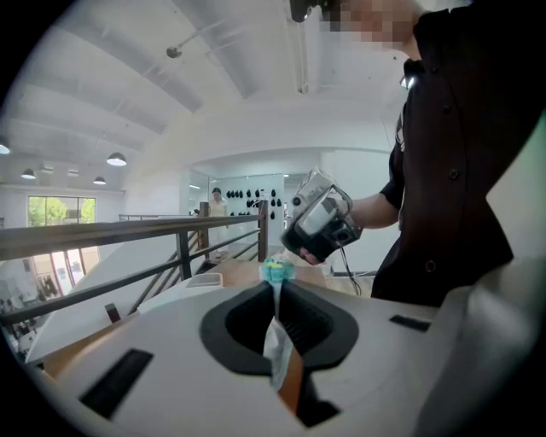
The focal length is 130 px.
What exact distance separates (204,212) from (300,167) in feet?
9.907

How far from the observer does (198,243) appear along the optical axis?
8.328 ft

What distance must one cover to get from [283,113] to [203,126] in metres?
1.915

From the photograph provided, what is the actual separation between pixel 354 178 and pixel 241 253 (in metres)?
2.105

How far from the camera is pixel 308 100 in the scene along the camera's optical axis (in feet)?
6.409

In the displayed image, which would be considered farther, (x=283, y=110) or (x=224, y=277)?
(x=283, y=110)

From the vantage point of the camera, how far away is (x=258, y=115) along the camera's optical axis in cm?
217.5

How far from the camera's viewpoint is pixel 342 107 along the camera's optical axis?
5.977ft

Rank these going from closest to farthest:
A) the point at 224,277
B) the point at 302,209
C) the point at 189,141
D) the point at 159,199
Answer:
the point at 302,209 → the point at 224,277 → the point at 189,141 → the point at 159,199

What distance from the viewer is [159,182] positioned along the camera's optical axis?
3.052m

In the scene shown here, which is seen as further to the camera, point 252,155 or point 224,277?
point 252,155

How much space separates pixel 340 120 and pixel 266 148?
146.7cm

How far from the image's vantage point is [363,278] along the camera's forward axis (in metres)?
1.995

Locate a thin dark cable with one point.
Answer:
(348, 267)

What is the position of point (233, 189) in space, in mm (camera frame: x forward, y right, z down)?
(4448, -1454, -932)

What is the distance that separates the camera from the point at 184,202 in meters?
3.134

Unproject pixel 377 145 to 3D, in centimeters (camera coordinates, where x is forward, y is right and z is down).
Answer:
(173.3, 183.7, -124.7)

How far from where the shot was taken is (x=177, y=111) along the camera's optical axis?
2.332 m
